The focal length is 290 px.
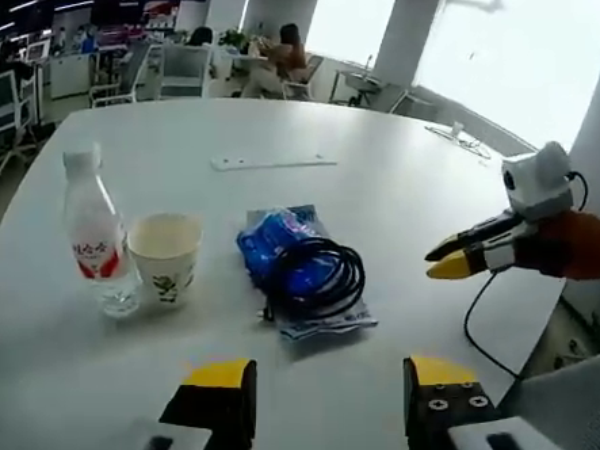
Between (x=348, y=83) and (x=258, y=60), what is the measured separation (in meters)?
1.08

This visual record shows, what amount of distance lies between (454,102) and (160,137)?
8.595 feet

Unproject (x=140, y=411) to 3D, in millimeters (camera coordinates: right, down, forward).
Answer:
(-143, 155, 178)

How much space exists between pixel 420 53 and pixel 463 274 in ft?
9.88

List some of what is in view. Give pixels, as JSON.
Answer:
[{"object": "thin black cable", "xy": [466, 323]}]

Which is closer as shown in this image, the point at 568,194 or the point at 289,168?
the point at 568,194

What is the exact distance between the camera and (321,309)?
0.916ft

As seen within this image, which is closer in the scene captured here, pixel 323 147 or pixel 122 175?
pixel 122 175

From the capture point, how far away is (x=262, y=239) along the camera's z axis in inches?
13.98

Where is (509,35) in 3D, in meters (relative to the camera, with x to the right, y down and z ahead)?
(1.809, -1.755, 1.607)

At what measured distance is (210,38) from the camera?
7.141 feet

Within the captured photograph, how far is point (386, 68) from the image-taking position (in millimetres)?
2793

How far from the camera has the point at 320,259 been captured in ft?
1.09

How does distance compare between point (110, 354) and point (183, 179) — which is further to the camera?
point (183, 179)

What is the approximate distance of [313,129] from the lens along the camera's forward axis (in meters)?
0.86

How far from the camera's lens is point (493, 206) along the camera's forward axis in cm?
70.7

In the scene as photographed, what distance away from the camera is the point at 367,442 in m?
0.19

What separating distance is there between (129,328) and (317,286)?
204 millimetres
